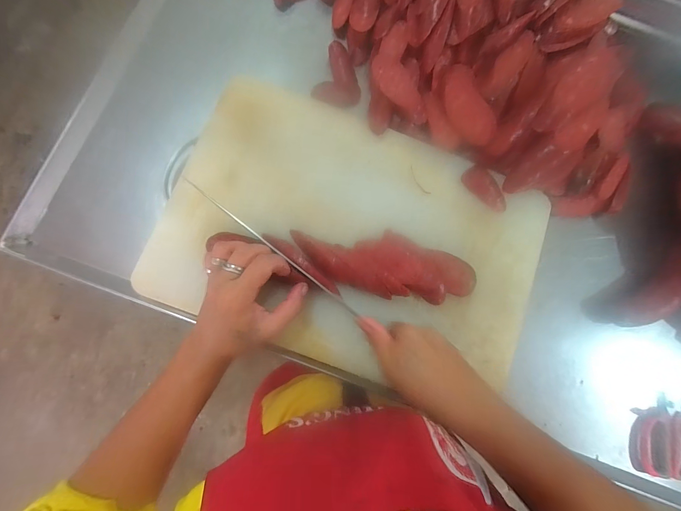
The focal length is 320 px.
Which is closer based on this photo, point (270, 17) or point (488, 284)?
point (488, 284)

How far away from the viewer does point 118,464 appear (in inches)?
10.61

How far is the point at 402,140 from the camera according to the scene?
40.3 cm

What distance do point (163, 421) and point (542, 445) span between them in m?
0.321

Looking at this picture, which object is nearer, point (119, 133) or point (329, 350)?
point (329, 350)

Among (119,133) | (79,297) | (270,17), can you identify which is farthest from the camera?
(79,297)

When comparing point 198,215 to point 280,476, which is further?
point 198,215

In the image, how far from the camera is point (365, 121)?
40.2 centimetres

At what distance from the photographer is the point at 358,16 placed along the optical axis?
1.376 ft

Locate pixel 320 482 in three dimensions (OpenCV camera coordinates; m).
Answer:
(-0.013, 0.145, 0.203)

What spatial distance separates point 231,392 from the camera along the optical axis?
1.193 m

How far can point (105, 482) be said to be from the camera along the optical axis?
26.4 cm

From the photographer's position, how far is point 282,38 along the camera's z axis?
44.7 centimetres

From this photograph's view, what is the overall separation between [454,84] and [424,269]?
22.3cm

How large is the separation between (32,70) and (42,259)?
1503 millimetres

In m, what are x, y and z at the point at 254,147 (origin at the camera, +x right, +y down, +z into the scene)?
(-0.104, -0.131, 0.386)

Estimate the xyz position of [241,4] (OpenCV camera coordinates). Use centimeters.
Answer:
(-13.9, -35.2, 44.7)

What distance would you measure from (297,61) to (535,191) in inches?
14.25

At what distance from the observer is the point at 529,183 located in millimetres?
394

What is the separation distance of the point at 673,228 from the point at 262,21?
64.7cm

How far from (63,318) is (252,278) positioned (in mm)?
1298

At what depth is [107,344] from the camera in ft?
3.827

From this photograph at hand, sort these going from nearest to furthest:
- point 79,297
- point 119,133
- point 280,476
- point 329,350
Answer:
point 280,476
point 329,350
point 119,133
point 79,297
